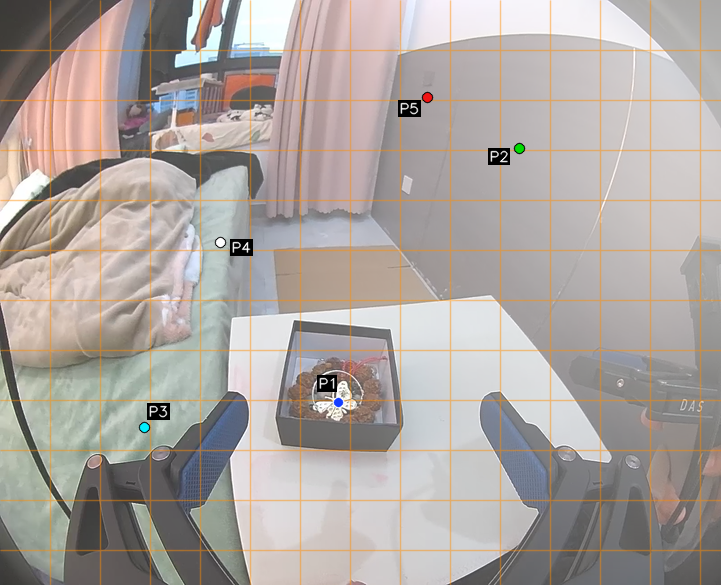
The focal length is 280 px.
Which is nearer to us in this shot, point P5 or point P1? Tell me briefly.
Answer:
Point P1 is in front.
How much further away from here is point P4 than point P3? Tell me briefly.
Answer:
Point P4 sits 13 in further back.
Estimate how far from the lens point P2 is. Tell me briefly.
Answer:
Point P2 sits about 26 in away.
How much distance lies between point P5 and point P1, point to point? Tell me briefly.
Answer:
About 56 in.
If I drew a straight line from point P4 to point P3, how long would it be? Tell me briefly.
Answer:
roughly 17 in
